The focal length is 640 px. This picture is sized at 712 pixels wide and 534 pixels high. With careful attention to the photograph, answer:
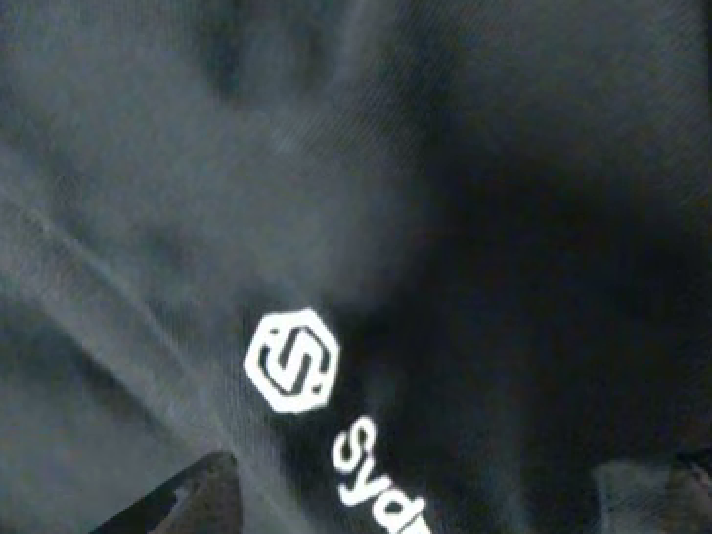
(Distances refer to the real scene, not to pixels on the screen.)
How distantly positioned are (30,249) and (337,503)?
0.289 feet

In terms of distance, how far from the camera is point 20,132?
0.481 ft

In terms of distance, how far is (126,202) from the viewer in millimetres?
145

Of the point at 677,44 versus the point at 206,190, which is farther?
the point at 206,190

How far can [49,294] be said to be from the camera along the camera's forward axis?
15.4 cm

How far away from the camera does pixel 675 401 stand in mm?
117

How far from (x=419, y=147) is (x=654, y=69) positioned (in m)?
0.048

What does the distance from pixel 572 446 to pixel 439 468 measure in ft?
0.087

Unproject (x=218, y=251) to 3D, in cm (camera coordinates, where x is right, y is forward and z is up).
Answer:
(-2.9, 14.2, 0.3)

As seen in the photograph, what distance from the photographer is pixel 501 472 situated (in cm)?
12.1

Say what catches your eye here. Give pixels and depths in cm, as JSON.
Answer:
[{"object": "white logo", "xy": [360, 445], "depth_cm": 12.8}]

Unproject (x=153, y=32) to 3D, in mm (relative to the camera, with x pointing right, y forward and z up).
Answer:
(-40, 136, 48)

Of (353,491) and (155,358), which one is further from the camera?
(155,358)

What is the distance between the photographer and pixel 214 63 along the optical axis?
13.5 cm

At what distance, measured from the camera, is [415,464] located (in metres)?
0.124

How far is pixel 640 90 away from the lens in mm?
116

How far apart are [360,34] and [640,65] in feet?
0.180
